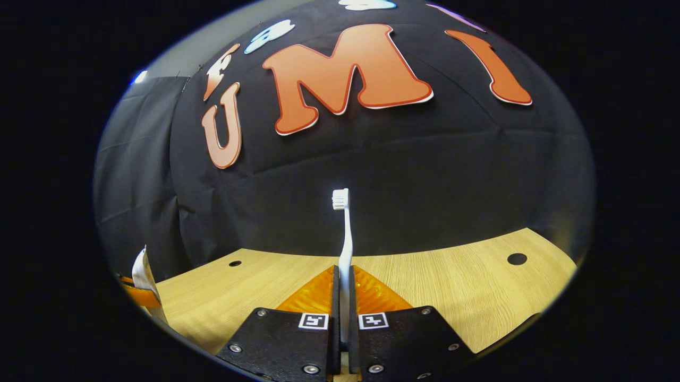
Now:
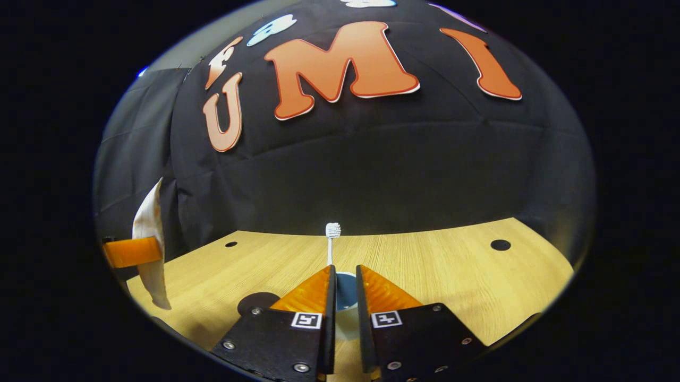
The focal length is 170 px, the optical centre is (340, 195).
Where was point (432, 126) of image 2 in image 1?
[447, 138]
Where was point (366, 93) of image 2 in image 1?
[376, 103]
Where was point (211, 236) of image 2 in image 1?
[214, 254]
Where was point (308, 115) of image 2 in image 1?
[312, 130]
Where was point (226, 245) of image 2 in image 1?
[230, 264]
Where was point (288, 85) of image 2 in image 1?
[289, 96]
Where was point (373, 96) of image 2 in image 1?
[383, 106]
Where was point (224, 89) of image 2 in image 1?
[222, 100]
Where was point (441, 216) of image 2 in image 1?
[457, 233]
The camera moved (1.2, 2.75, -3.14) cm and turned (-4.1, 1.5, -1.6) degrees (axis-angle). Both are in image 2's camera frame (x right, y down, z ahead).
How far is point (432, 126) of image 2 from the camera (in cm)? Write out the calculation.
Match in image 1: (447, 138)
Lens distortion: too large to triangulate
Depth by eye ≈ 30.2 cm
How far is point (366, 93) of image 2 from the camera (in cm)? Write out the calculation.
Match in image 1: (376, 103)
Lens distortion: too large to triangulate
Depth by eye ≈ 30.9 cm
